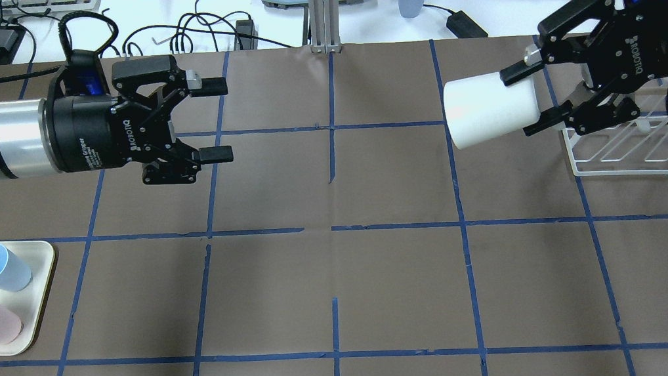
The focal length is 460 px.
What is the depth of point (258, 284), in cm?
84.4
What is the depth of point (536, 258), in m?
0.836
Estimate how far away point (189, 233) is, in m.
0.897
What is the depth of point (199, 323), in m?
0.824
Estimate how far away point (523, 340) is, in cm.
77.5
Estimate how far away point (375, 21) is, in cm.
121.1
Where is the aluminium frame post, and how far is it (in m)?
(325, 14), 0.971 m
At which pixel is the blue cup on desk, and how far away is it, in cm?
(408, 8), 117.9 cm
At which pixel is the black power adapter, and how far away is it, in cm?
(459, 22), 116.3 cm
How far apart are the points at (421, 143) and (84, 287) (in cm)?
72.1
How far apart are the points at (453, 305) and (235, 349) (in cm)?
39.0
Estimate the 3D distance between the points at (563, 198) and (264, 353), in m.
0.634
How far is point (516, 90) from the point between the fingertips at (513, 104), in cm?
2.7
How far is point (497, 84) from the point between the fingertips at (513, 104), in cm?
3.2
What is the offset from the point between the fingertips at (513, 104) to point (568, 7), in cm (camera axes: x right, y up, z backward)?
2.4, 7.0, 6.1
